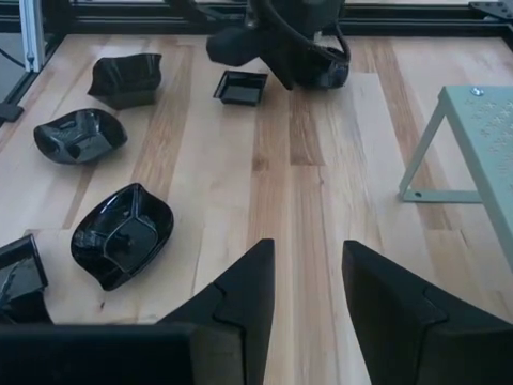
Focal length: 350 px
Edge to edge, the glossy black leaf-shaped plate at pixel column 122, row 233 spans 3.5 inches.
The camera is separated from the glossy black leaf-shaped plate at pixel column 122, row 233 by 13.2 inches.
